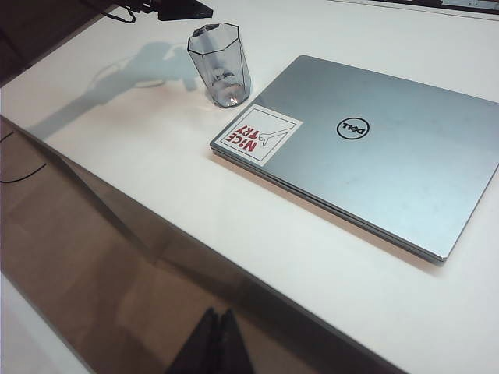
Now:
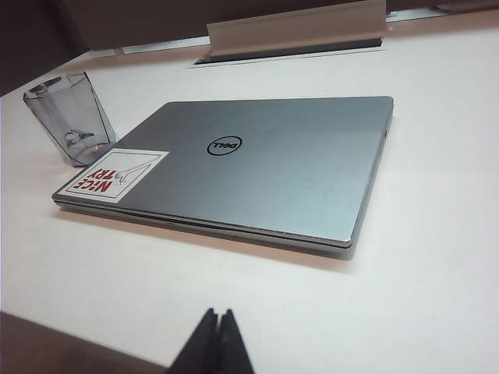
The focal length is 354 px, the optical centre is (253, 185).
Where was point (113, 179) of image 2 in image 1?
[257, 140]
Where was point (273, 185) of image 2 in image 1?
[392, 185]
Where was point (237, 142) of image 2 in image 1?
[364, 128]
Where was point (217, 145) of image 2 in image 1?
[346, 126]
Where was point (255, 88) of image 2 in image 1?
[387, 48]
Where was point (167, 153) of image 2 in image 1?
[301, 123]
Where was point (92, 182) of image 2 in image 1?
[240, 139]
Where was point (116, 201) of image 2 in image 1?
[261, 164]
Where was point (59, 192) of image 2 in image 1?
[215, 142]
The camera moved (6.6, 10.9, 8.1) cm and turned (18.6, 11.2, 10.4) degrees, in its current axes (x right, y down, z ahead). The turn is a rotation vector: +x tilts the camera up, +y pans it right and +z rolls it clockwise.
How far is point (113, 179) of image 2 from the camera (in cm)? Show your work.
Match in image 1: (257, 140)
Lens distortion: small
Without the rotation = (257, 140) rotated by (-18.6, -11.2, -10.4) degrees = (189, 263)
Parallax in y = 263 - 179 = 84 px
Pixels from centre = 263 - 185 = 78 px
Depth = (focal length * move down - pixels from centre * move ahead) / parallax = (354 * 10.9 - 78 * 8.1) / 84 = (3858.6 - 631.8) / 84 = 3226.8 / 84 = 38.4 cm
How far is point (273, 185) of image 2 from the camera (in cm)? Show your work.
Match in image 1: (392, 185)
Lens distortion: small
Without the rotation = (392, 185) rotated by (-18.6, -11.2, -10.4) degrees = (329, 281)
Parallax in y = 281 - 185 = 96 px
Pixels from centre = 281 - 185 = 96 px
Depth = (focal length * move down - pixels from centre * move ahead) / parallax = (354 * 10.9 - 96 * 8.1) / 96 = (3858.6 - 777.6) / 96 = 3081 / 96 = 32.1 cm
